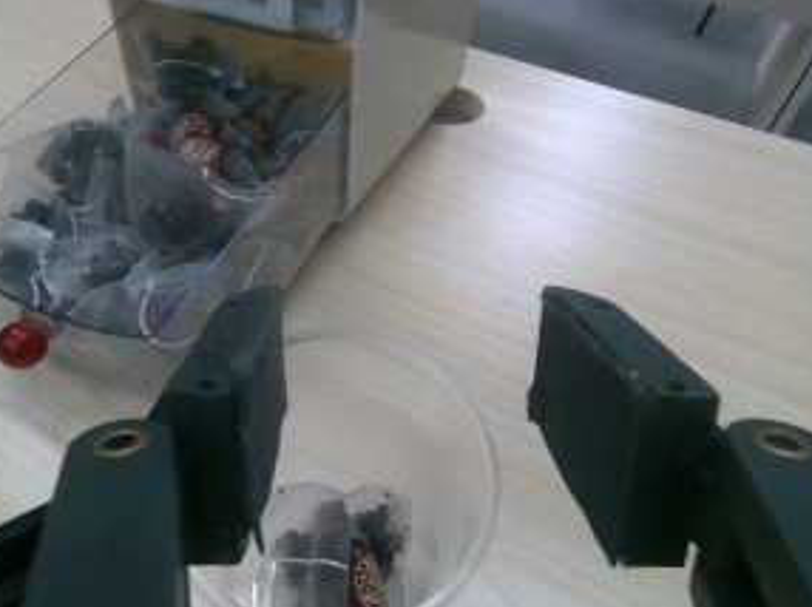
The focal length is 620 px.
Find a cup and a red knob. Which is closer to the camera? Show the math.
Cup: pixel (387, 432), depth: about 24.0 cm
Red knob: pixel (21, 344), depth: about 21.7 cm
Depths: 21.7 < 24.0
Closer to the camera: red knob
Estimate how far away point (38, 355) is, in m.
0.221
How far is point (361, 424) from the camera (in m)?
0.242
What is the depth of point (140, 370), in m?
0.221
